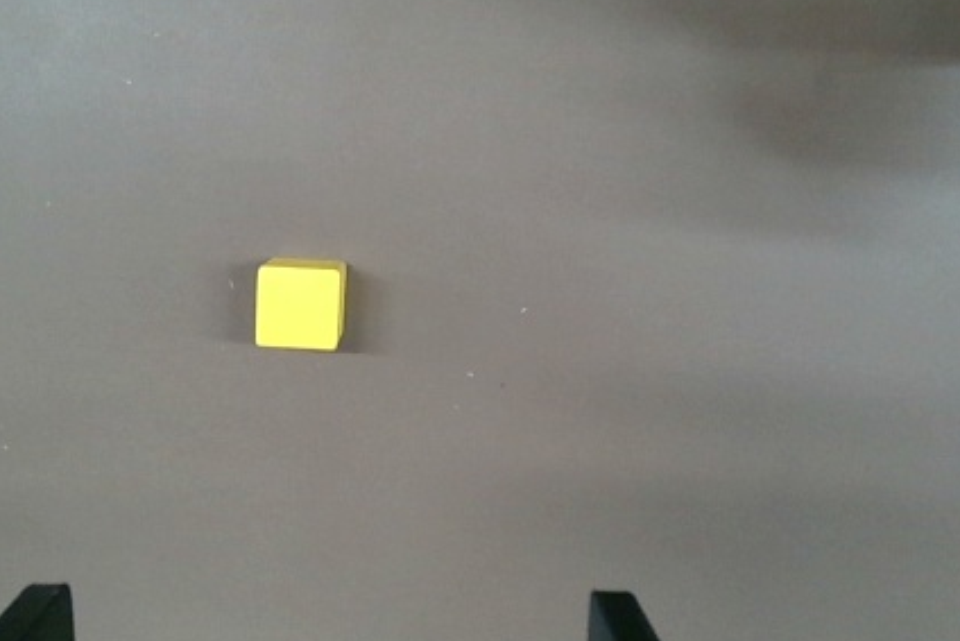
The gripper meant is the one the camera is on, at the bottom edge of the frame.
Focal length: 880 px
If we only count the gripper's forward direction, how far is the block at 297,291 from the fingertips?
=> 0.364 m along the approach axis.
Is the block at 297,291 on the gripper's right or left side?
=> Left!
